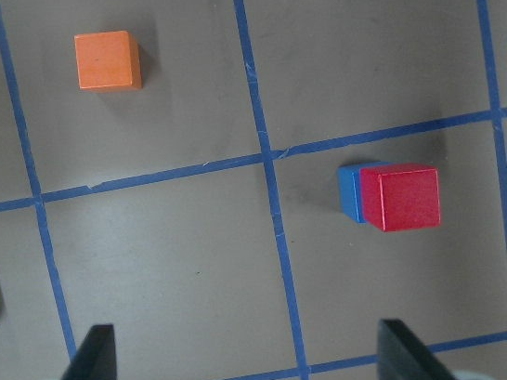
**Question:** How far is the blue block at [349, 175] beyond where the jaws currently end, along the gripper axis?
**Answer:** About 24.9cm

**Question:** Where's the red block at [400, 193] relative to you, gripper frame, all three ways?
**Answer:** Right: 13.9cm, up: 2.2cm and forward: 19.0cm

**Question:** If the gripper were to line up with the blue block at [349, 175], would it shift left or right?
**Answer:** Right

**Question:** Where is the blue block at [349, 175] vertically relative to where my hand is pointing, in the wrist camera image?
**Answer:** Up: 3.1cm

